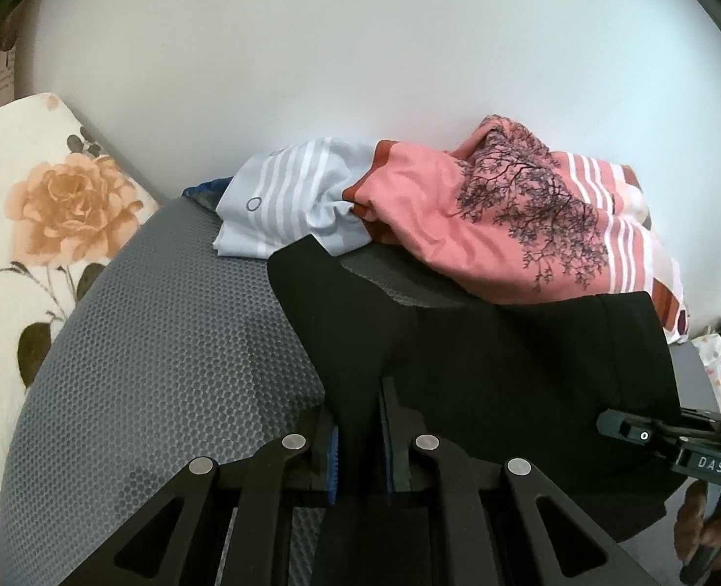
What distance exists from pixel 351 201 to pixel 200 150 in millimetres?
216

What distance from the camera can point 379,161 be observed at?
0.299 m

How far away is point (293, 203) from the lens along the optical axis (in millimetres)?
279

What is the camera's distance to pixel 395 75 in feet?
0.887

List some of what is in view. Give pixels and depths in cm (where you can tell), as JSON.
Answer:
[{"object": "black pants", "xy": [504, 365]}, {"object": "grey mesh-textured mattress", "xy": [161, 340]}, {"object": "pale blue striped cloth", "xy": [283, 198], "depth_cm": 28.3}, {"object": "floral pillow", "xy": [38, 218]}, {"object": "crumpled pink tree-print sheet", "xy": [504, 208], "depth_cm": 26.0}]

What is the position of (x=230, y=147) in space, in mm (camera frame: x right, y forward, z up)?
(-159, 319, 179)

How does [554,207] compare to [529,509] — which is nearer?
[529,509]

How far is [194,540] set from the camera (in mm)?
39

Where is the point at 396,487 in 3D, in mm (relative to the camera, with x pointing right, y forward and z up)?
(10, 68, -51)

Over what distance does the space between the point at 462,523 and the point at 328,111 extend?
361 millimetres

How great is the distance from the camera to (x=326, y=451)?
80 mm

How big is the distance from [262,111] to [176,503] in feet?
1.191

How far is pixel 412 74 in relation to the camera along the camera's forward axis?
0.269 m

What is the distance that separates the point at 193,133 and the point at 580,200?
0.447 metres

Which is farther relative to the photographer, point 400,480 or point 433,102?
point 433,102

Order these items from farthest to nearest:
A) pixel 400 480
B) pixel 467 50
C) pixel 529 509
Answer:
pixel 467 50
pixel 400 480
pixel 529 509

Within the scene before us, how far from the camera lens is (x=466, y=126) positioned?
0.305 meters

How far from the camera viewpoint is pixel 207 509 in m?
0.051
